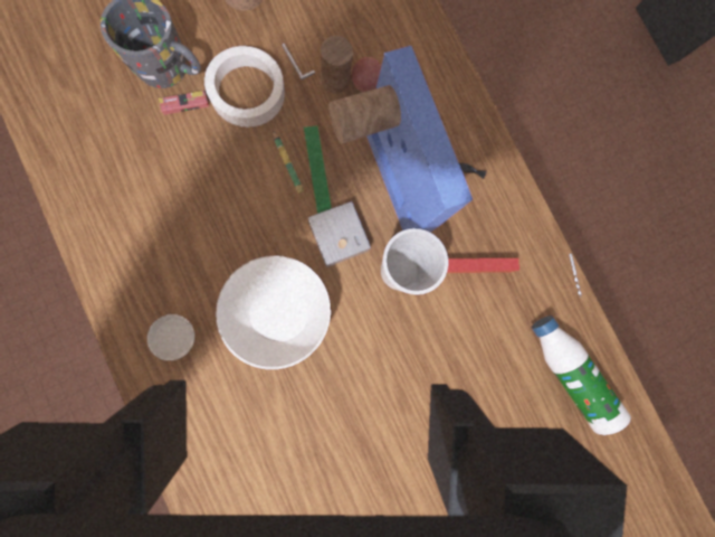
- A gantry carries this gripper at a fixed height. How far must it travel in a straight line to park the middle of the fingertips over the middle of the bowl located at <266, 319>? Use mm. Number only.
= 62
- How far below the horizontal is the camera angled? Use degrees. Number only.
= 81
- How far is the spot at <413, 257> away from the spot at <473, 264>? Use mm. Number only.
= 76
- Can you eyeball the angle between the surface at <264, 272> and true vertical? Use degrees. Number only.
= 27
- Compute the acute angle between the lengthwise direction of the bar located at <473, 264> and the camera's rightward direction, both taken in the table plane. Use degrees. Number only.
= 1
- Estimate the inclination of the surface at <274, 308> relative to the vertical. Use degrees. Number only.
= 90
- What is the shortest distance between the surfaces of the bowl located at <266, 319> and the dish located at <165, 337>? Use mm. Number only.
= 50
